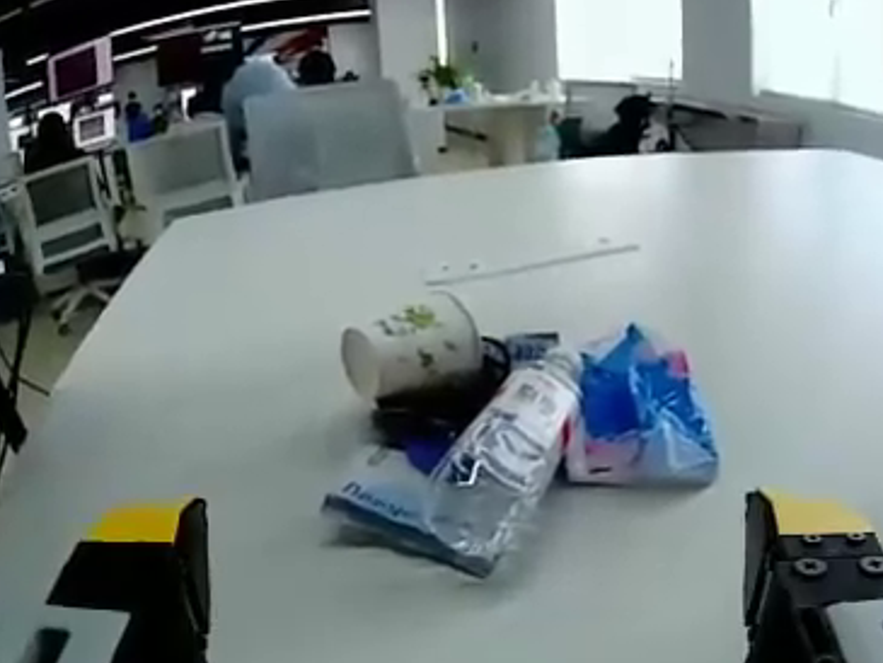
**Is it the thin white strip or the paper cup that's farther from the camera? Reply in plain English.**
The thin white strip lies farther out.

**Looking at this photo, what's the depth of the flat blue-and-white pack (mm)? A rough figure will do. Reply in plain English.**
It's about 286 mm away.

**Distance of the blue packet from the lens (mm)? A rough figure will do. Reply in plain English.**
About 300 mm.

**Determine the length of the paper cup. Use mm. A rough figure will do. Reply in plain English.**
99 mm or so.

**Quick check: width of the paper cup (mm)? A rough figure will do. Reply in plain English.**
Roughly 61 mm.

